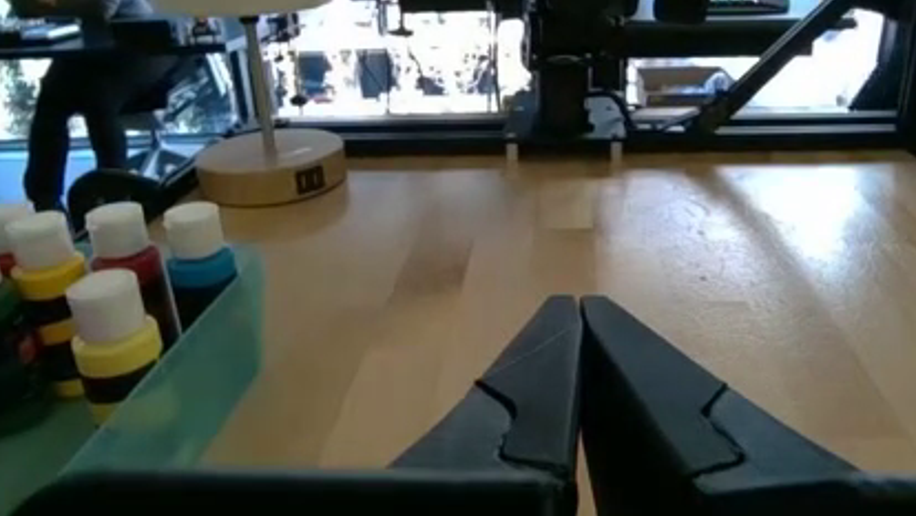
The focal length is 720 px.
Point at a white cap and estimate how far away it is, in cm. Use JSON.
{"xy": [105, 295], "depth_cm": 29.4}
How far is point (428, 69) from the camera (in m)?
3.137
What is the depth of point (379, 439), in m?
0.355
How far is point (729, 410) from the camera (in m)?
0.069
